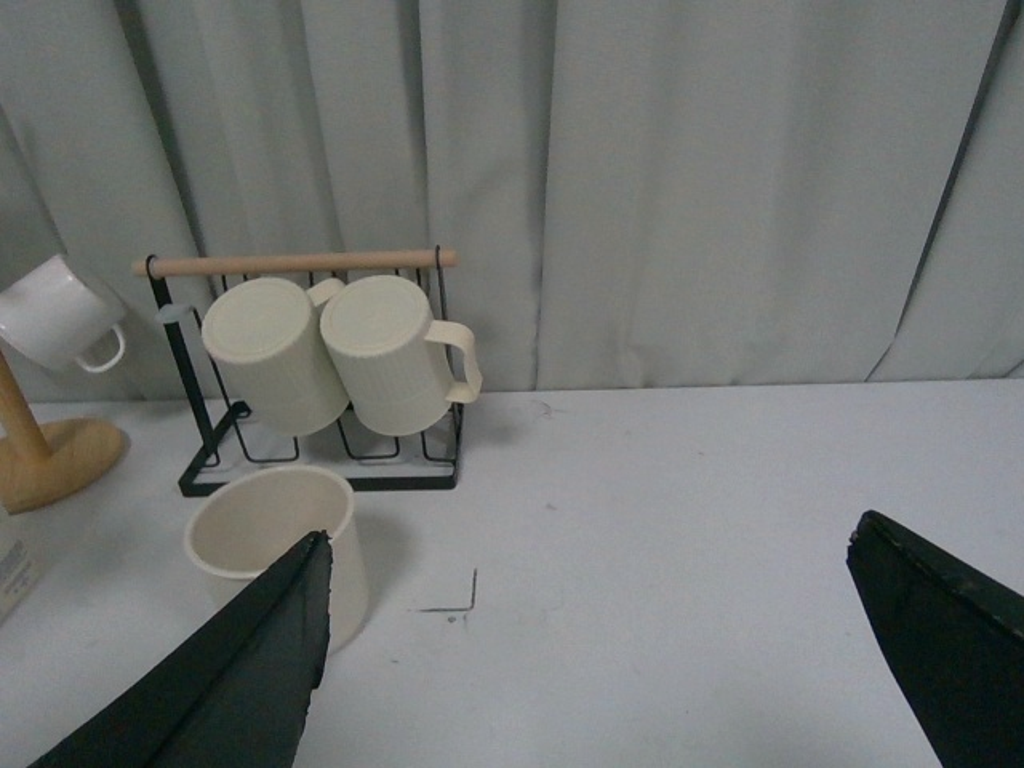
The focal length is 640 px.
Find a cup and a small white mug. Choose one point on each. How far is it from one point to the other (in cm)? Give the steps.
Cup: pixel (386, 340), depth ≈ 41.9 cm
Small white mug: pixel (55, 316), depth ≈ 47.9 cm
Gap in the image plane ≈ 26.6 cm
Depth gap = 47.9 - 41.9 = 6.0 cm
Distance = sqrt(gap in the image plane^2 + depth gap^2) = sqrt(26.6^2 + 6.0^2) = 27.3 cm
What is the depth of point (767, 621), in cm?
40.1
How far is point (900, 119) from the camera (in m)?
0.482
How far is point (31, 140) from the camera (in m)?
0.482
